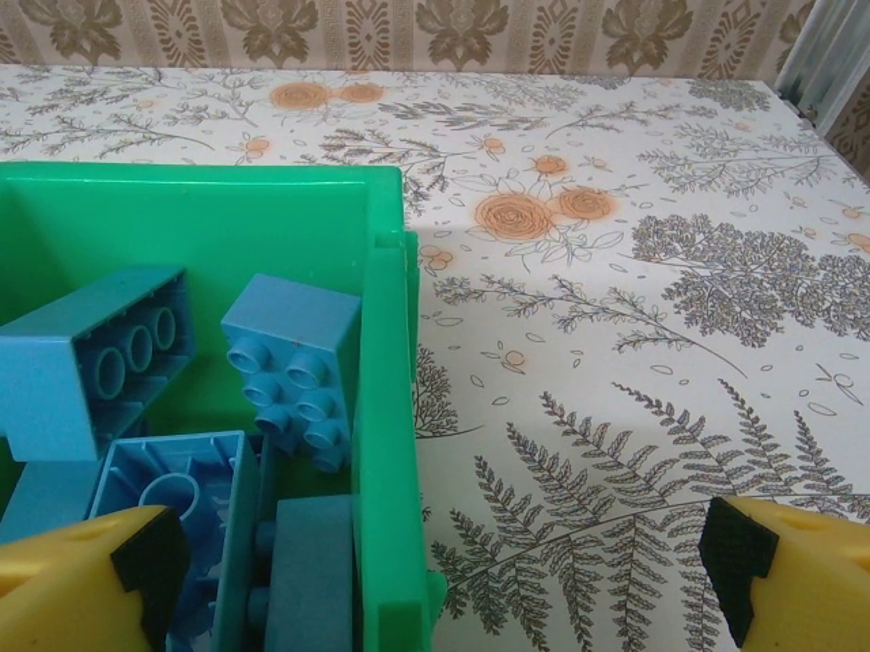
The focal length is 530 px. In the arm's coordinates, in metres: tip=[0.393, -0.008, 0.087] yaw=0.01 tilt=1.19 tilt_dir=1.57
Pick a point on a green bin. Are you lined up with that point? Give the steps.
Green bin: pixel (388, 448)
Spot straight below the gripper: (436, 634)
Gap right in the picture ~ -0.011 m
Gap up in the picture ~ 0.012 m
Picture right, in the arm's axes = (cos(yaw), sin(yaw)) = (cos(0.01), sin(0.01)) = (1.000, 0.010)
Picture up, in the arm's axes = (-sin(yaw), cos(yaw)) = (-0.010, 1.000)
Move = gap right * picture right + gap up * picture up = -0.011 * (1.000, 0.010) + 0.012 * (-0.010, 1.000) = (-0.011, 0.012) m
Target = tip + move = (0.393, -0.008) + (-0.011, 0.012) = (0.382, 0.004) m
Distance to move = sqrt((-0.011)**2 + 0.012**2) = 0.016 m
Lined up (within 0.02 m)? 0.016 < 0.02, so yes
